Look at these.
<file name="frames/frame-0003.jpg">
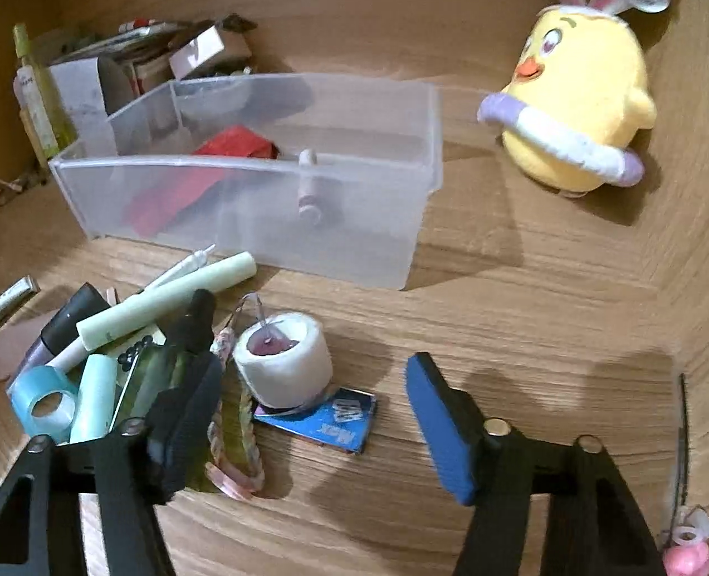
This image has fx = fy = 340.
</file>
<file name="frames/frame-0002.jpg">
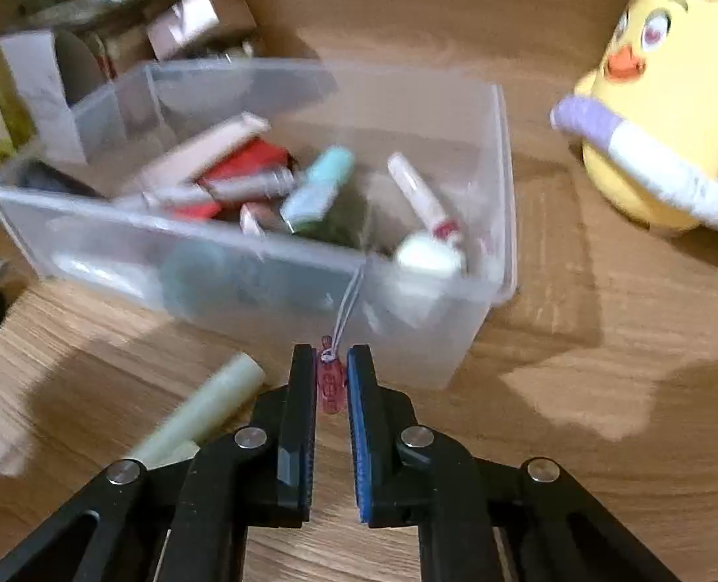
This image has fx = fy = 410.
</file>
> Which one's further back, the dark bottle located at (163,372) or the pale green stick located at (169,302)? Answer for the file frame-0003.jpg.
the pale green stick
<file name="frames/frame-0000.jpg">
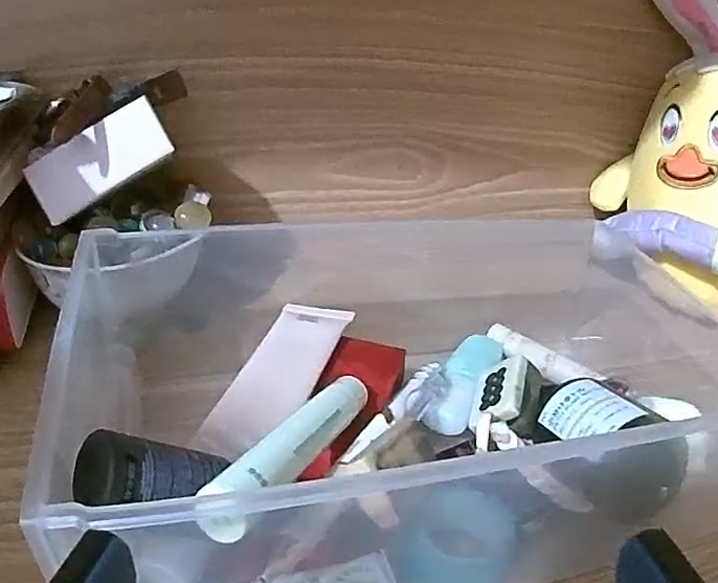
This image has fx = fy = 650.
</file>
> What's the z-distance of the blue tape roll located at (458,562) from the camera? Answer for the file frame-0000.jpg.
7.3 inches
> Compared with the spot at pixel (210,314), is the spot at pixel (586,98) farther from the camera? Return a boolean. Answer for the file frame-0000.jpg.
true
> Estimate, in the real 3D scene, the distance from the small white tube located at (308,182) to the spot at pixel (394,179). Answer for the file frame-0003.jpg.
1.5 inches
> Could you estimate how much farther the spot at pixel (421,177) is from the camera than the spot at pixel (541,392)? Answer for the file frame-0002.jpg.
3.7 inches
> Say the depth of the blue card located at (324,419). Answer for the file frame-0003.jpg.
5.4 inches
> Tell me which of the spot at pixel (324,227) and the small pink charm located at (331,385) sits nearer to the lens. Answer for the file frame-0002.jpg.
the small pink charm located at (331,385)
